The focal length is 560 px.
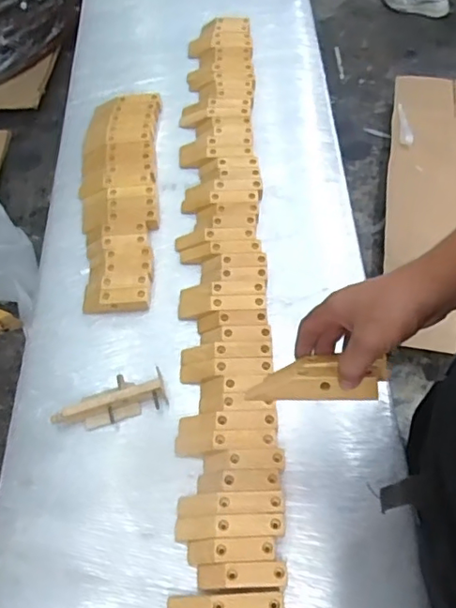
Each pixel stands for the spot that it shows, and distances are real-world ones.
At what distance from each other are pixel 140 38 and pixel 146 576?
3.407 feet

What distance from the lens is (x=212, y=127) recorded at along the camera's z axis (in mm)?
990

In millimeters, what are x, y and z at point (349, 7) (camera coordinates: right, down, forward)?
(515, -1255, 2321)

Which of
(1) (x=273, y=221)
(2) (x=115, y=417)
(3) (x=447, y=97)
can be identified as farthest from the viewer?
(3) (x=447, y=97)

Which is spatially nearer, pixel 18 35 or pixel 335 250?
pixel 335 250

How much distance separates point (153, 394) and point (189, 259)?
234 millimetres

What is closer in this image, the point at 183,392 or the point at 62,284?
the point at 183,392

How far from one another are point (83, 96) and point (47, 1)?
3.911 feet

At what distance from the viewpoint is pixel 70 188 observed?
3.155 feet

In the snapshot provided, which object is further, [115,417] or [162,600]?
[115,417]

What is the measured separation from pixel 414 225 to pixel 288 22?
0.727 metres

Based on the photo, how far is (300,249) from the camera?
90.9 cm

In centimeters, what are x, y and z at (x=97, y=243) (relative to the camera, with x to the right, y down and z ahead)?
(-20.8, -9.7, 88.6)

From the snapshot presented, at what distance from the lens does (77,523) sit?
682 millimetres

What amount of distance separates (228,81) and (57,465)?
746 mm

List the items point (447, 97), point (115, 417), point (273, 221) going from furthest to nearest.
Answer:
point (447, 97)
point (273, 221)
point (115, 417)

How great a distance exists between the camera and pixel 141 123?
1011mm

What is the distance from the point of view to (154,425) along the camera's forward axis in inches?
28.87

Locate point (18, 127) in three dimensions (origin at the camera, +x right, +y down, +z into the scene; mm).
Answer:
(-779, -657, 2060)

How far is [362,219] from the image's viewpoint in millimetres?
1786

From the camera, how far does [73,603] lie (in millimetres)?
639

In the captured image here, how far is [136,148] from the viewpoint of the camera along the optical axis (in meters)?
0.977

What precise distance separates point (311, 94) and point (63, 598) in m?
0.942
